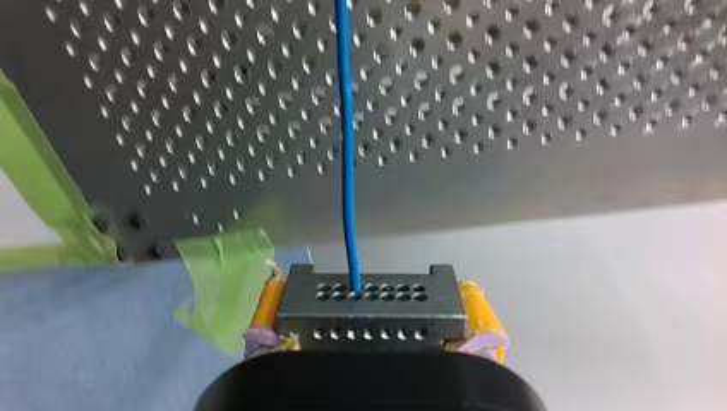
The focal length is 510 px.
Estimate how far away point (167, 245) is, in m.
0.38
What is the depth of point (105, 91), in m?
0.31
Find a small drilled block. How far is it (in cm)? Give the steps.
Location: (405, 314)
Edge pixels: (280, 308), (462, 308)
Span in pixels = 462 − 280 = 182 px
Actual span ≈ 4.0 cm
Depth = focal length × actual span ÷ span in pixels = 510 × 4.0 ÷ 182 = 11.2 cm
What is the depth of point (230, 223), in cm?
36.9
